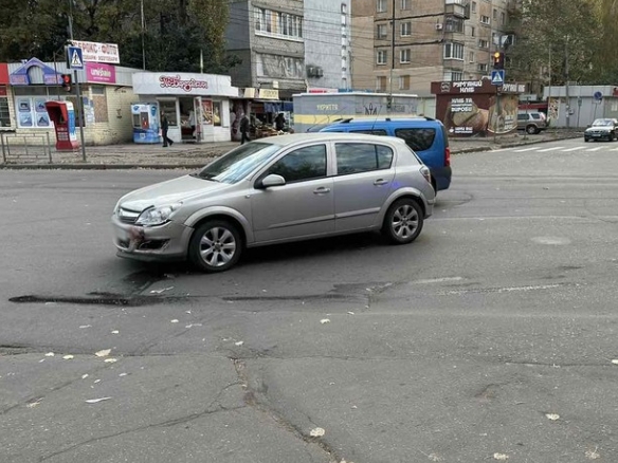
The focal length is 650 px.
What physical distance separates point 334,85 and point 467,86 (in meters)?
16.8

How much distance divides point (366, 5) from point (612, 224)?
60.9m

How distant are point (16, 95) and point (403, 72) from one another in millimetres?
39719

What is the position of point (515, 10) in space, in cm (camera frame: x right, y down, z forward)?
(2305, -2462, 7241)

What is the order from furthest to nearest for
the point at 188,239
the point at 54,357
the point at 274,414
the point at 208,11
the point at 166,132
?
1. the point at 208,11
2. the point at 166,132
3. the point at 188,239
4. the point at 54,357
5. the point at 274,414

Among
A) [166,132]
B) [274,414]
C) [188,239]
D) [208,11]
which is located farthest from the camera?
[208,11]

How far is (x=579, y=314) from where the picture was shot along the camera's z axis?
224 inches

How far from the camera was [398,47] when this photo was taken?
63.9 m

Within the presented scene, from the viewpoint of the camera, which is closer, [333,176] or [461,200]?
[333,176]

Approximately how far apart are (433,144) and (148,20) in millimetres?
35333

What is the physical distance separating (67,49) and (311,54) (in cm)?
3264

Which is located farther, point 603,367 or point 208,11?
point 208,11

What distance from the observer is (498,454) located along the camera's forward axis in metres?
3.38

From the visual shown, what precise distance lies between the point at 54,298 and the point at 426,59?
195 feet

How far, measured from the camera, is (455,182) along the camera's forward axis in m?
16.6

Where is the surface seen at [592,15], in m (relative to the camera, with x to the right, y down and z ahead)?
(26.45, -20.19, 60.32)

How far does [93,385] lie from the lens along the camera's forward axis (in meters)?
4.54

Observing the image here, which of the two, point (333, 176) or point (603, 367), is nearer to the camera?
point (603, 367)

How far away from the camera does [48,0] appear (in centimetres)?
3926

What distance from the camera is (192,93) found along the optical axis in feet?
107

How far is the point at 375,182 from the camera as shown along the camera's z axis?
8.57m

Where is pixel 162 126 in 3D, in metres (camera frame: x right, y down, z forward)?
(-6.80, -4.88, 31.11)

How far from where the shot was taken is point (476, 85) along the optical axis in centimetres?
4008
